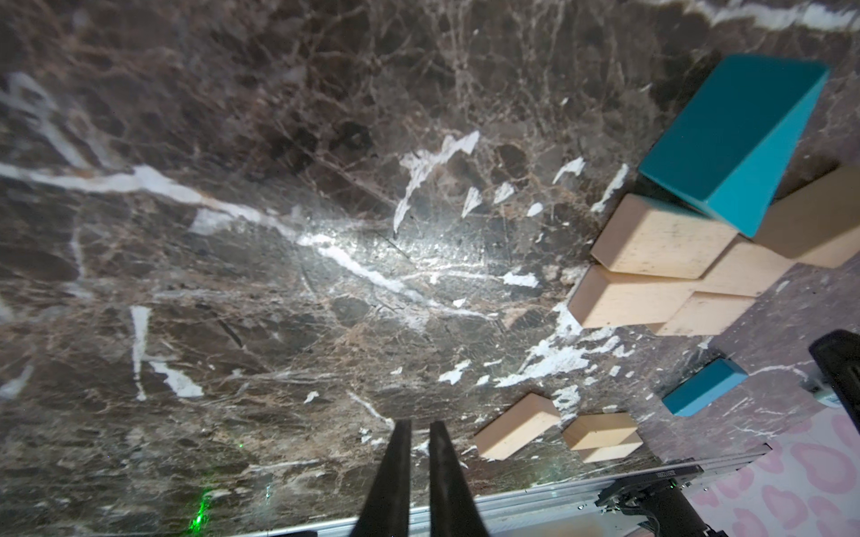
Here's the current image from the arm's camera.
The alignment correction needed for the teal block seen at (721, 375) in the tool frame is 25 cm right and 10 cm down.
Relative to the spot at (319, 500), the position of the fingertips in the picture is higher.
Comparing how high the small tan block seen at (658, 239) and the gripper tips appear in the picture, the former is higher.
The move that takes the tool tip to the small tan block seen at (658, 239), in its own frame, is 10 cm right, 4 cm up and 6 cm forward.
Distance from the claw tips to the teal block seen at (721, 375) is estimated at 29 cm.
